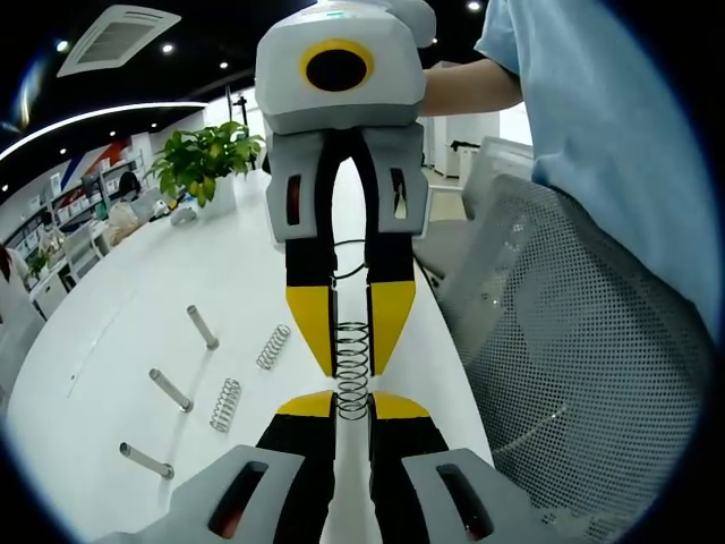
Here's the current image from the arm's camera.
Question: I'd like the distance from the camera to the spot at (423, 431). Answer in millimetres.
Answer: About 67 mm from the camera.

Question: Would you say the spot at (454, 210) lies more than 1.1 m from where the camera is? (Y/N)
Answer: Y

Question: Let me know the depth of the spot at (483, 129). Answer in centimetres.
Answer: Depth: 342.5 cm.

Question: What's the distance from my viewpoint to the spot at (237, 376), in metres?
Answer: Somewhere near 0.204 m.

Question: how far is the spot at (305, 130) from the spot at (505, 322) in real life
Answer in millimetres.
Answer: ~227 mm

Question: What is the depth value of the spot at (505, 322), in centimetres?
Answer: Around 19.6 cm.

